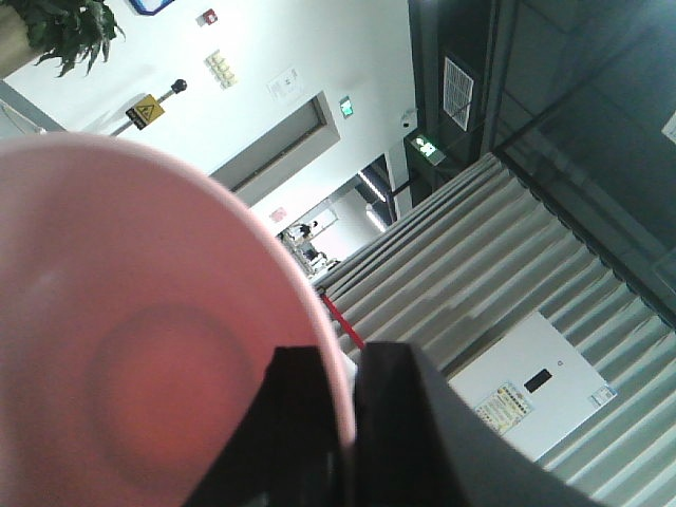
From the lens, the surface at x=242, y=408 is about 6 inches away.
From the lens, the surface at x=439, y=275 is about 142 inches away.
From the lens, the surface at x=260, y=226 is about 4 inches away.
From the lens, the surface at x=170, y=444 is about 6 inches away.
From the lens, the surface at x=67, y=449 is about 6 inches away.
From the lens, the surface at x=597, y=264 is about 132 inches away.
